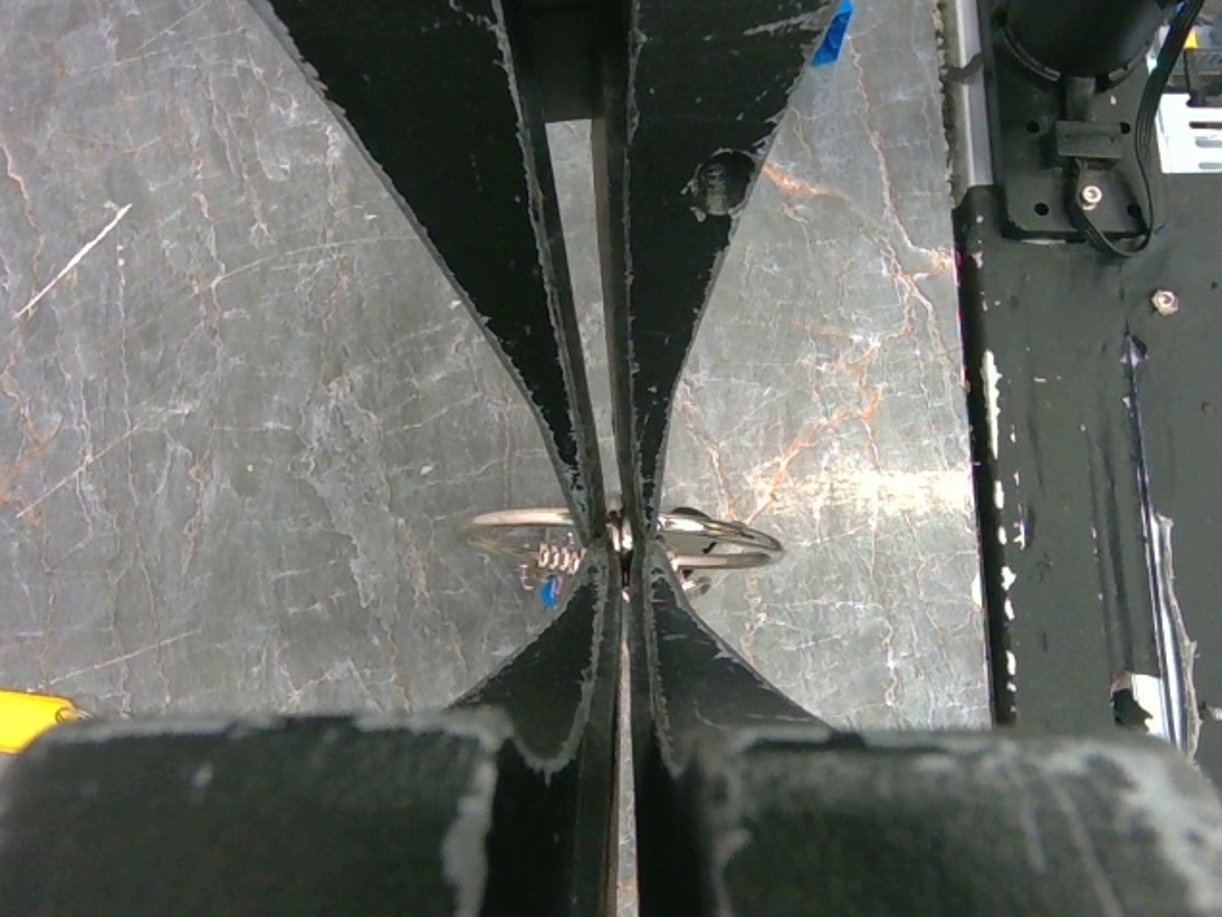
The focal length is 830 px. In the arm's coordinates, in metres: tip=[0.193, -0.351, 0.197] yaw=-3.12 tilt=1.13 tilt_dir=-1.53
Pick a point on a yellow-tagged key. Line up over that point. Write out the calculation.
Yellow-tagged key: pixel (4, 716)
Where the gripper would land: (652, 619)
Error right in the picture ≈ -0.252 m
Error up in the picture ≈ -0.035 m
Picture right, in the arm's axes = (cos(yaw), sin(yaw)) = (cos(-3.12), sin(-3.12)) = (-1.000, -0.022)
Picture up, in the arm's axes = (-sin(yaw), cos(yaw)) = (0.022, -1.000)
Move = error right × picture right + error up × picture up = -0.252 × (-1.000, -0.022) + (-0.035) × (0.022, -1.000) = (0.251, 0.041) m
New position = tip + move = (0.193, -0.351) + (0.251, 0.041) = (0.444, -0.310) m
Distance to move = √(0.251² + 0.041²) = 0.254 m
Already lined up (within 0.02 m)? 0.254 ≥ 0.02, so no
